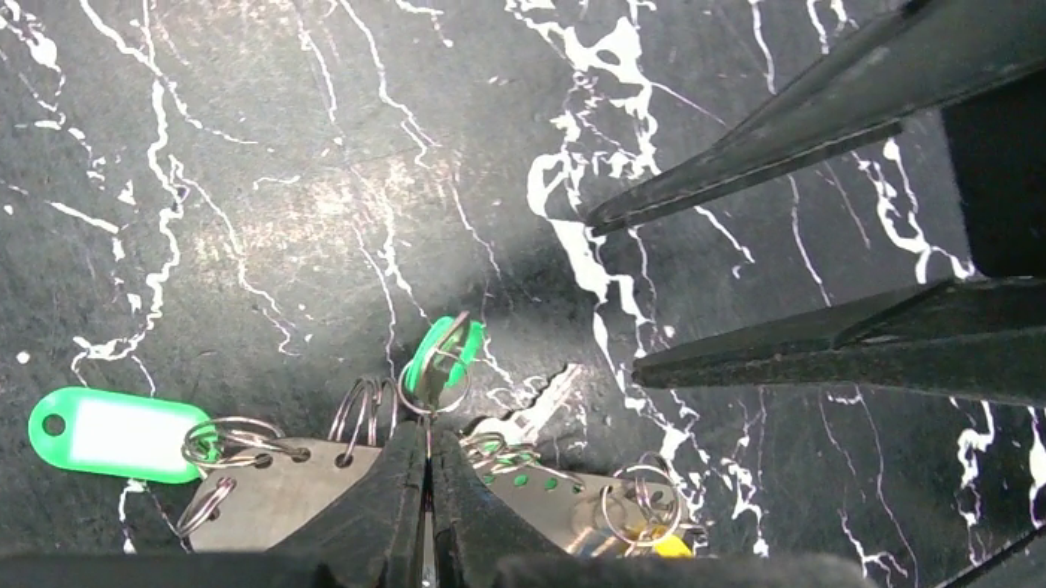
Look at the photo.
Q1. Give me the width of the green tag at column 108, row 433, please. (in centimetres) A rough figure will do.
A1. Approximately 2 cm

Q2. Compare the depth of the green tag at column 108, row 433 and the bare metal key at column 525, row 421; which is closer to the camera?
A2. The green tag

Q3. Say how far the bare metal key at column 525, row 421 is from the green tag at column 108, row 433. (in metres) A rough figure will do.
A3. Approximately 0.12 m

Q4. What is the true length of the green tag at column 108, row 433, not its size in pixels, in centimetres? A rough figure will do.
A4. Approximately 4 cm

